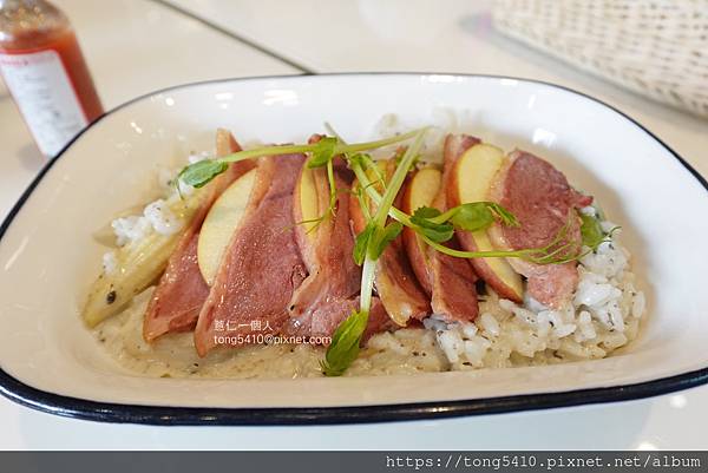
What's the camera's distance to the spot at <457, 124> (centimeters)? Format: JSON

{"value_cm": 31.1}

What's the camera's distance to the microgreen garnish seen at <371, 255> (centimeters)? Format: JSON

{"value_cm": 24.2}

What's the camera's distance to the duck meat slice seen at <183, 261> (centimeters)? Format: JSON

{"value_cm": 26.3}

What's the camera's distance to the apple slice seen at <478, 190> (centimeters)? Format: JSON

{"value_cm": 27.2}

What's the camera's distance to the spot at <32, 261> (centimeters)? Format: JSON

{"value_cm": 24.8}

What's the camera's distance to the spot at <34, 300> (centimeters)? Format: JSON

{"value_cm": 24.1}

